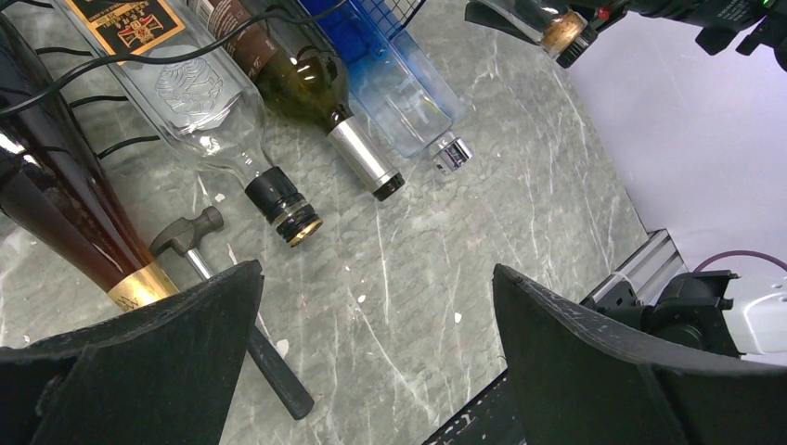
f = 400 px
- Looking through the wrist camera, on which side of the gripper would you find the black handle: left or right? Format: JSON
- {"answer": "left"}
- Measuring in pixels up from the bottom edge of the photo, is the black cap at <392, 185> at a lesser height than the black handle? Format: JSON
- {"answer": "no"}
